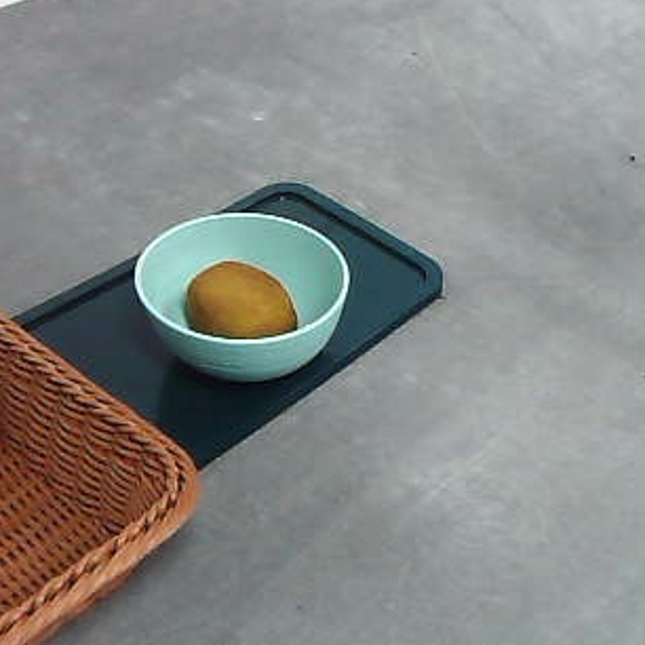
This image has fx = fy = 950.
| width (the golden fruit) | 6.1 cm |
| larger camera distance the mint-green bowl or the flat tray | The flat tray |
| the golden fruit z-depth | 55.4 cm |
